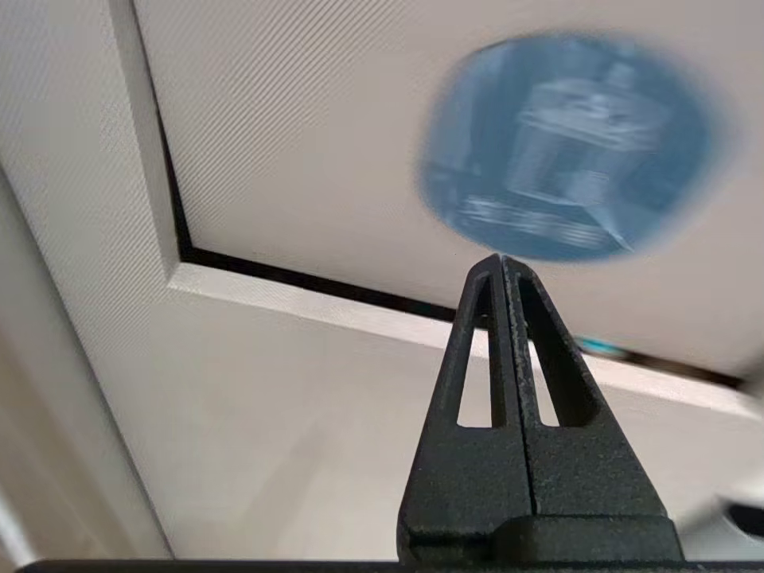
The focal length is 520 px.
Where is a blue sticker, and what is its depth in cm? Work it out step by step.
Position in the image: (567, 152)
Endpoints: (429, 132), (704, 164)
Size in the image = sqrt((704 - 429)^2 + (164 - 132)^2) = 277 px
Real size: about 9.3 cm
Distance = focal length * real size / size in the image = 520 * 9.3 / 277 = 17.5 cm
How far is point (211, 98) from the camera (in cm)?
15.7
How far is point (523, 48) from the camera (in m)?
0.144
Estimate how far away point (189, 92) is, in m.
0.156
